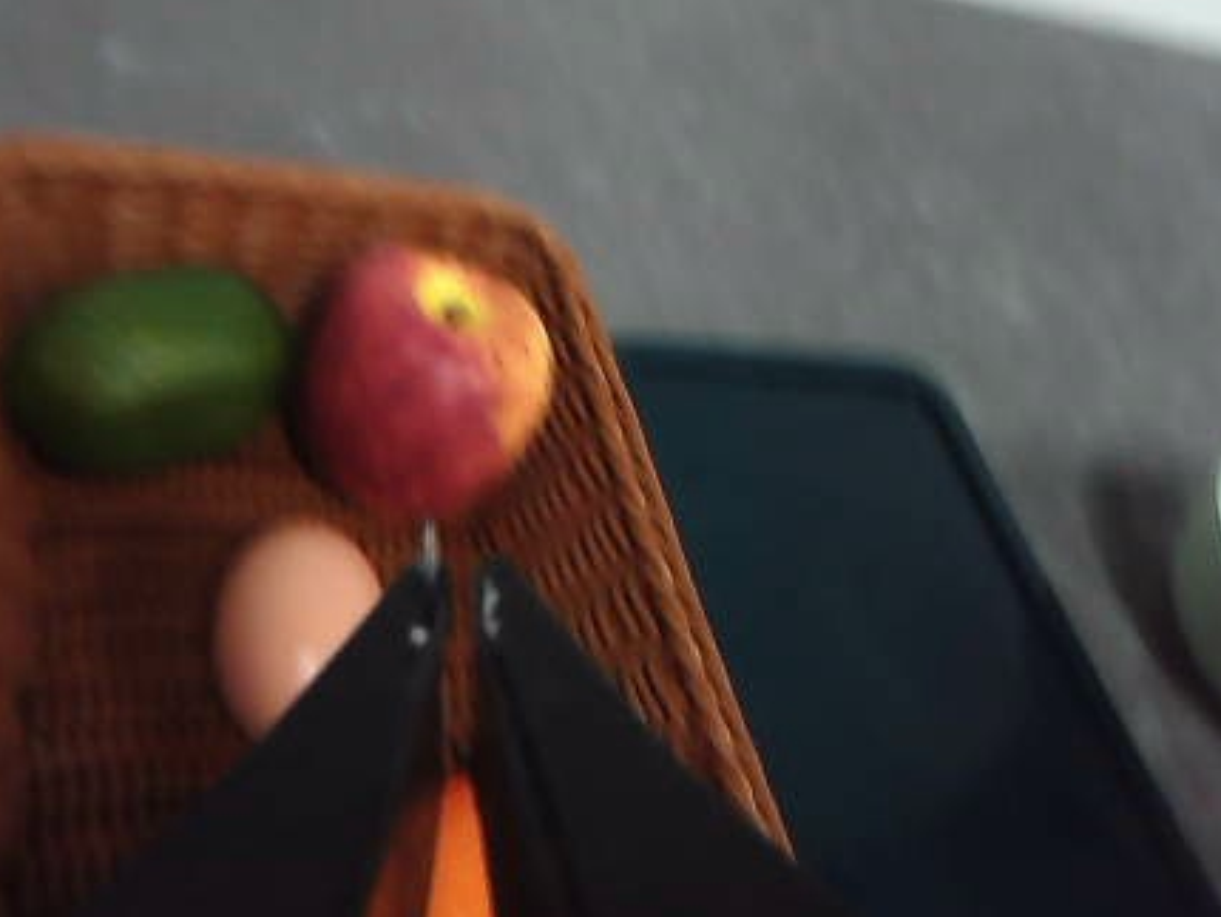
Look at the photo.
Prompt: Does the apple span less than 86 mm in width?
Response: yes

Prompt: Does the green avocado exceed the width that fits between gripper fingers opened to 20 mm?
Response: yes

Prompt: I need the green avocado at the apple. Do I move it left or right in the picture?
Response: right

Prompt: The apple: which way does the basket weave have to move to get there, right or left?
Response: right

